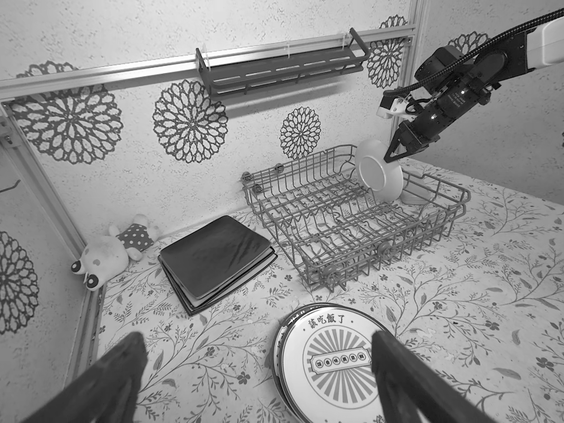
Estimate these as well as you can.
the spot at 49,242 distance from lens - 51 centimetres.
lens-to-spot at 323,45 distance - 72 centimetres.
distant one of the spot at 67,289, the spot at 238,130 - The spot at 238,130.
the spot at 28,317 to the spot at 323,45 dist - 92 centimetres.
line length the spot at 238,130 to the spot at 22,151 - 51 centimetres.
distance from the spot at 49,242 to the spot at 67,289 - 11 centimetres.
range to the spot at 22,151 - 46 centimetres.
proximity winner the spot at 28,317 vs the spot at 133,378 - The spot at 133,378.
